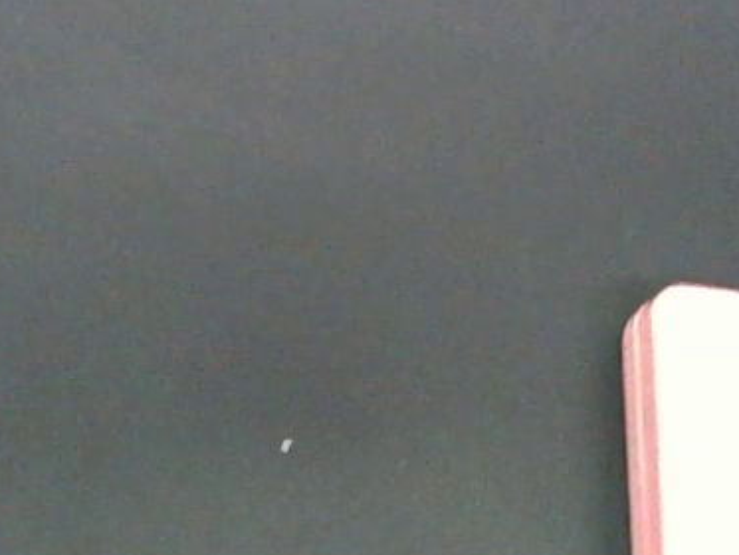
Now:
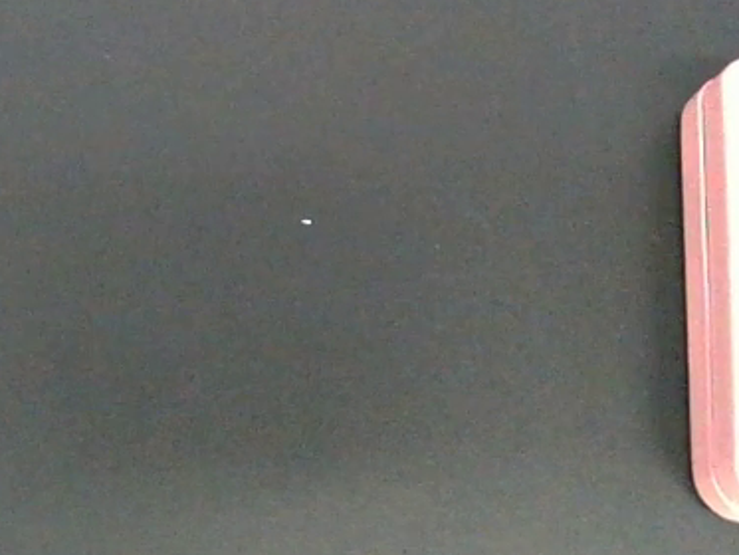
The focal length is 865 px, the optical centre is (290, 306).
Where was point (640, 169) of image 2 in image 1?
[588, 384]
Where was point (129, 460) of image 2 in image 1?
out of view
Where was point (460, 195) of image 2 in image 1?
[423, 414]
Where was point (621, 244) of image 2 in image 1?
[570, 456]
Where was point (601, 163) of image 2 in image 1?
[551, 380]
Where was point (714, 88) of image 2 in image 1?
[646, 315]
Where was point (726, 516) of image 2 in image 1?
out of view
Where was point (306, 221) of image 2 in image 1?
[285, 443]
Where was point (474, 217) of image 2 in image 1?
[436, 435]
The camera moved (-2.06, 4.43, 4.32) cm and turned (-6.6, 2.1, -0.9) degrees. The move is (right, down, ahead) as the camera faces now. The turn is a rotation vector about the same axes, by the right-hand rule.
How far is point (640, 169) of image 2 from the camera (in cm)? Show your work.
In image 1: (588, 384)
Lens distortion: small
Corrected for the turn = (588, 384) rotated by (6.6, -2.1, 0.9) degrees = (551, 288)
Parallax in y = 288 - 169 = 119 px
Pixels from centre = 288 - 306 = -18 px
Depth = (focal length * move down - pixels from centre * move ahead) / parallax = (865 * 4.43 - (-18) * 4.32) / 119 = (3831.95 - (-77.76)) / 119 = 3909.71 / 119 = 32.9 cm
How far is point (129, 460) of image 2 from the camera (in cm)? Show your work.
In image 1: out of view, so can't triangulate
Depth by eye ≈ 26.8 cm
